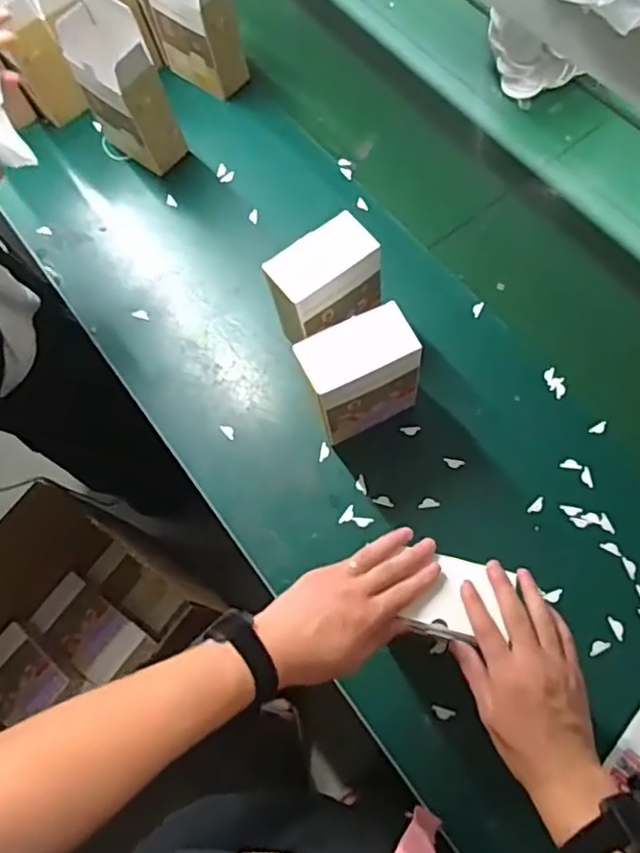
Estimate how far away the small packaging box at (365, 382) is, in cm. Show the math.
Edges: (314, 394), (421, 345)
Physical size: about 13.8 cm
Apparent size = sqrt((421 - 314)^2 + (394 - 345)^2) = 118 px
Focal length: about 640 px
Distance from the camera = focal length * physical size / apparent size = 640 * 13.8 / 118 = 74.8 cm
